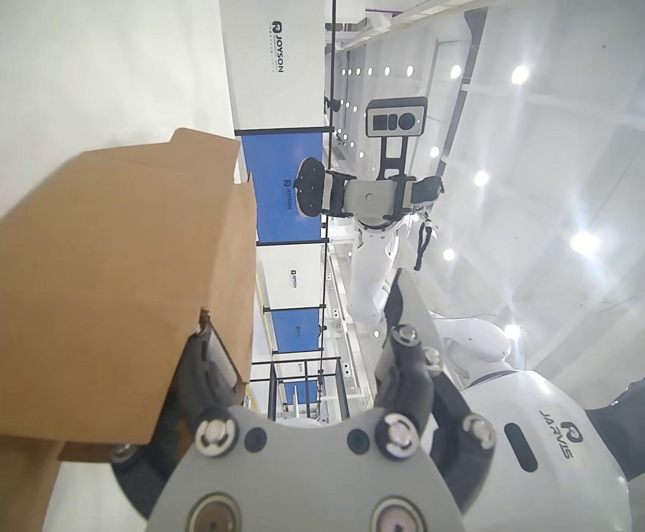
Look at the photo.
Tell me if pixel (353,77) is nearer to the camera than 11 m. yep
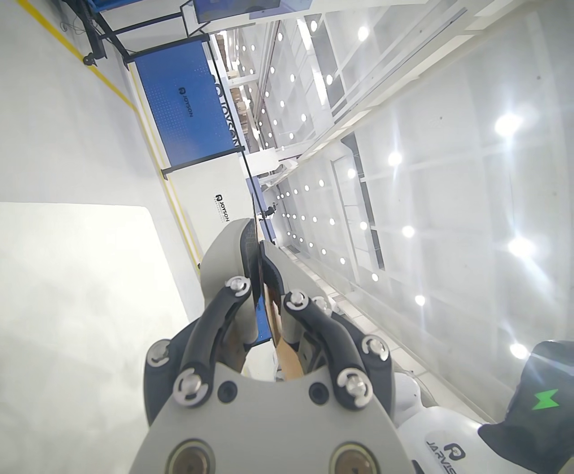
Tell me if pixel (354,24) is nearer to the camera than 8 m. yep
